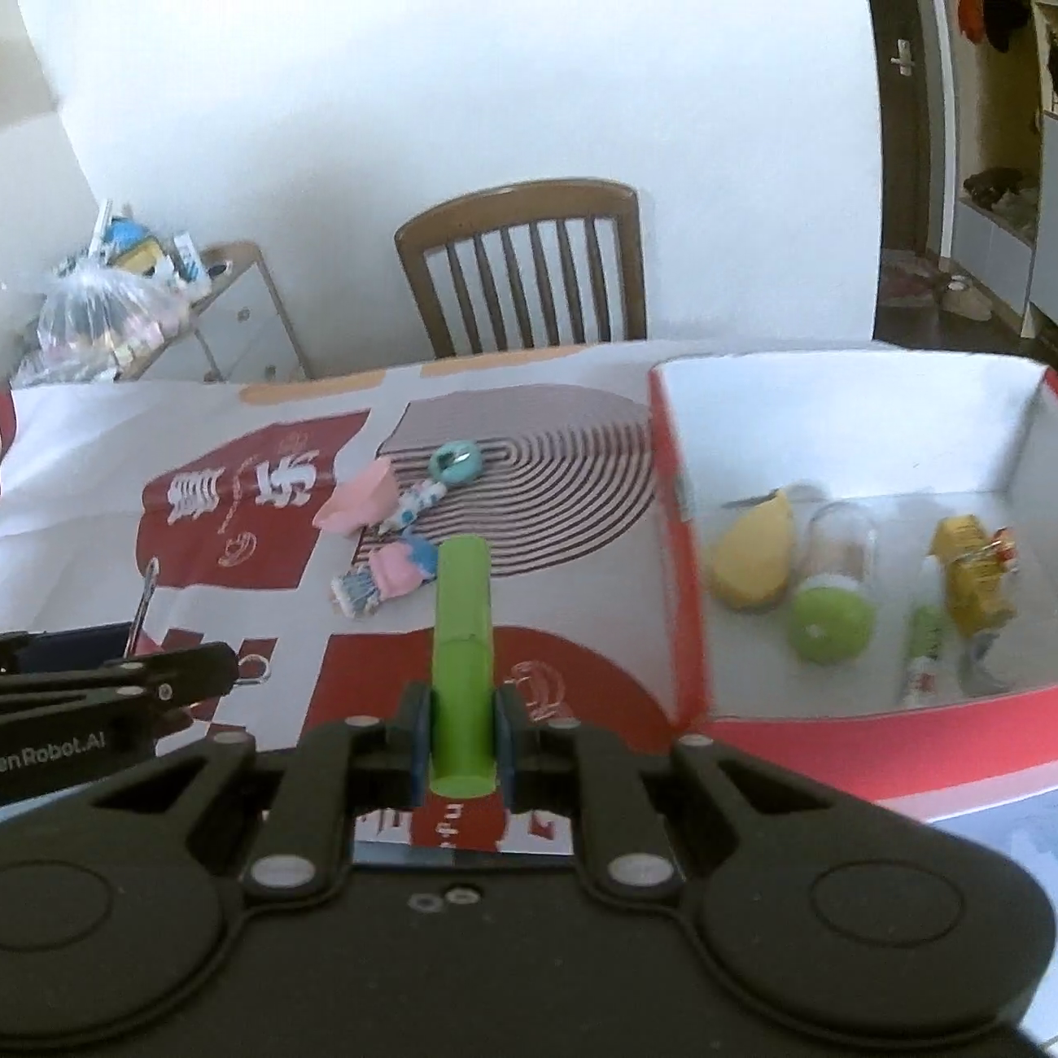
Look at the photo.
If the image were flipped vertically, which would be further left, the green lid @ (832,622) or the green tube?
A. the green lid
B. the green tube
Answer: B. the green tube
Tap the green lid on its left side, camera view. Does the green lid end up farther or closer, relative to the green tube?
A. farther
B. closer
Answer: A. farther
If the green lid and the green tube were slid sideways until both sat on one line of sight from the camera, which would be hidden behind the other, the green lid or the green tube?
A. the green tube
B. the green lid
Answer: B. the green lid
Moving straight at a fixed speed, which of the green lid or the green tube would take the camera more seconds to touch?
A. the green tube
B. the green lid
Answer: B. the green lid
